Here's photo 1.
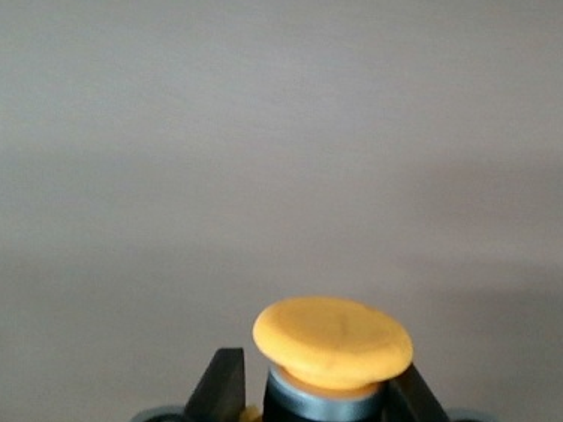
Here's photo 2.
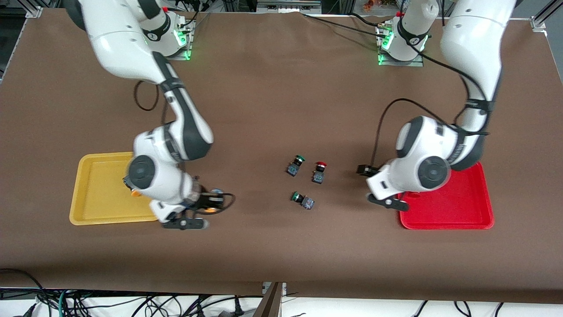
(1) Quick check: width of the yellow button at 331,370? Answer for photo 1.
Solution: 3.6 cm
